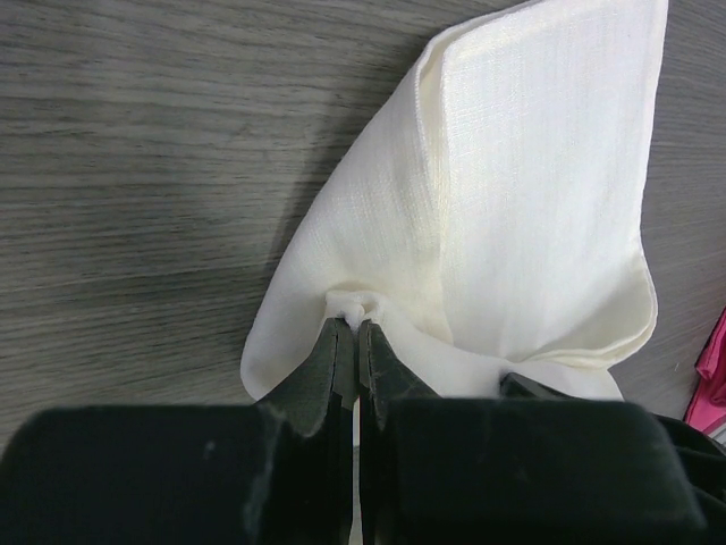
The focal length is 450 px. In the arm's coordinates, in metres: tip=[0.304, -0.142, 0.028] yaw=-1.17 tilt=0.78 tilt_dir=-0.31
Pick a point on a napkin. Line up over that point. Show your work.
Napkin: pixel (533, 204)
Going straight down, the gripper lands at: (329, 313)
Offset right in the picture ≈ 0.108 m
Offset up in the picture ≈ 0.031 m
Picture right, in the arm's axes = (cos(yaw), sin(yaw)) = (cos(-1.17), sin(-1.17)) = (0.390, -0.921)
Picture up, in the arm's axes = (-sin(yaw), cos(yaw)) = (0.921, 0.390)
Move = offset right · picture right + offset up · picture up = 0.108 · (0.390, -0.921) + 0.031 · (0.921, 0.390) = (0.071, -0.087) m
Target = tip + move = (0.304, -0.142) + (0.071, -0.087) = (0.375, -0.229) m
Distance to move = √(0.071² + (-0.087)²) = 0.112 m
Lined up before moving (within 0.02 m)? 0.112 ≥ 0.02, so no
